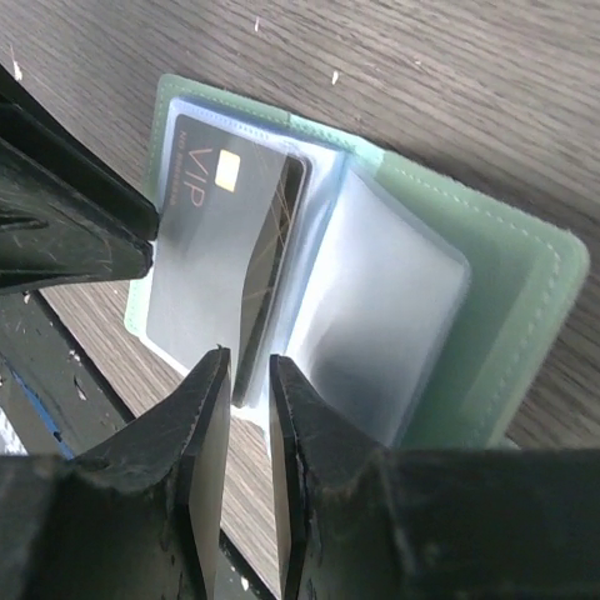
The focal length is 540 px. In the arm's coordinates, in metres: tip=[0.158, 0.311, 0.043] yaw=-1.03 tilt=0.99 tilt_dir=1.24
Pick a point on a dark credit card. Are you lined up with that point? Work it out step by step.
Dark credit card: pixel (235, 180)
Spot straight below the gripper: (313, 342)
Offset right in the image ≈ -0.020 m
Offset up in the image ≈ 0.050 m
Image right, in the arm's axes = (cos(yaw), sin(yaw)) = (cos(-1.03), sin(-1.03)) = (0.515, -0.857)
Image up, in the arm's axes = (-sin(yaw), cos(yaw)) = (0.857, 0.515)
Move = offset right * image right + offset up * image up = -0.020 * (0.515, -0.857) + 0.050 * (0.857, 0.515) = (0.033, 0.043) m
Target = tip + move = (0.158, 0.311) + (0.033, 0.043) = (0.191, 0.354) m
Distance to move = sqrt(0.033^2 + 0.043^2) = 0.054 m
Lined up (within 0.02 m)? 0.054 >= 0.02, so no
